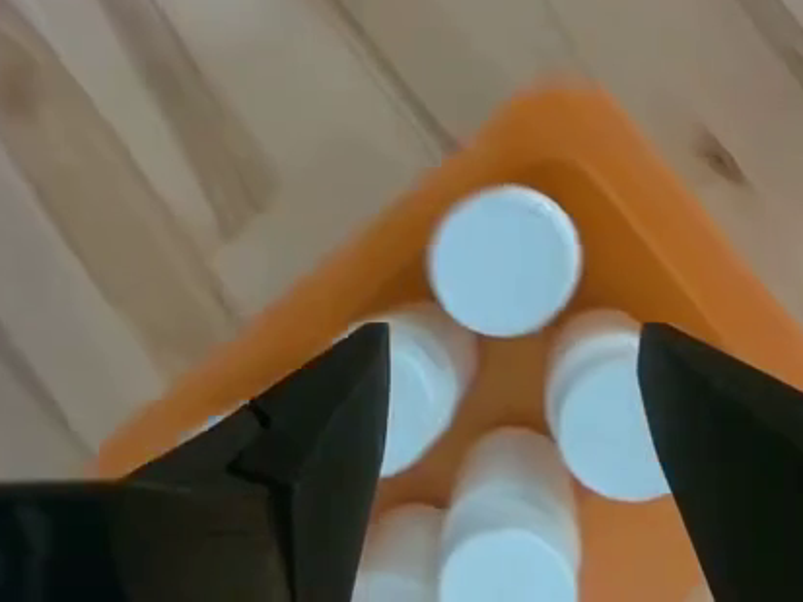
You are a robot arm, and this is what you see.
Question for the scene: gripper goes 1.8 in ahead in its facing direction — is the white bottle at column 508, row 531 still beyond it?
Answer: no
